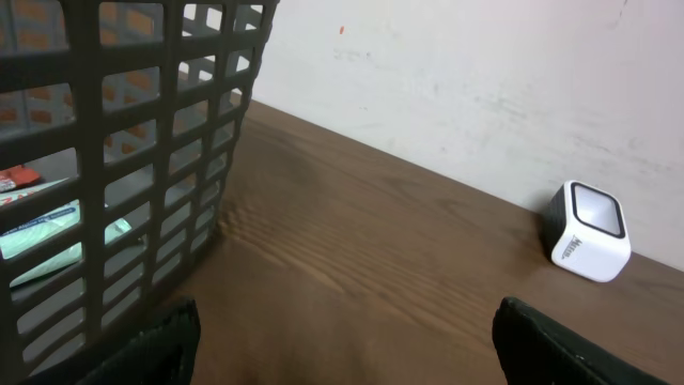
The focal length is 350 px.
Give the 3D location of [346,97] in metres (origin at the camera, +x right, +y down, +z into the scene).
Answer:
(0.004, -0.166, 0.604)

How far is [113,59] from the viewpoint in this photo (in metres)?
0.12

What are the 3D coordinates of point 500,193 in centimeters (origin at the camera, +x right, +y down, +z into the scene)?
(27.1, -0.1, 60.1)

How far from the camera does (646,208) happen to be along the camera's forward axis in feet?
1.80

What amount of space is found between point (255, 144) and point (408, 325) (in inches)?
13.05

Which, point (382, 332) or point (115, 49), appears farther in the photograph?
point (382, 332)

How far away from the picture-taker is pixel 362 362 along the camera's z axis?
0.27 meters

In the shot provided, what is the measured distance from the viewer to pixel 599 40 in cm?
47.2

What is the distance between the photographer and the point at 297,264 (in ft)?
1.11

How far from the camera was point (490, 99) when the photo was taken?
54.1 centimetres

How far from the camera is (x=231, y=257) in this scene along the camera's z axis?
1.052 ft

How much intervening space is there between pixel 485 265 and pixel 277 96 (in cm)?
45.3

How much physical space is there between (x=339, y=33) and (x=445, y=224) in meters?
0.34

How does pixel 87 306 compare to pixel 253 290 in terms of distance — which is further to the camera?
pixel 253 290

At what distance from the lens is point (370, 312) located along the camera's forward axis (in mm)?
315

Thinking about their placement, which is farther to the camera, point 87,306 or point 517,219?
point 517,219

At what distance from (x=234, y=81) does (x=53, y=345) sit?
16.9 cm

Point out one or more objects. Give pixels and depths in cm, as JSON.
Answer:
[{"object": "basket wall", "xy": [140, 160], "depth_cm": 16.0}]
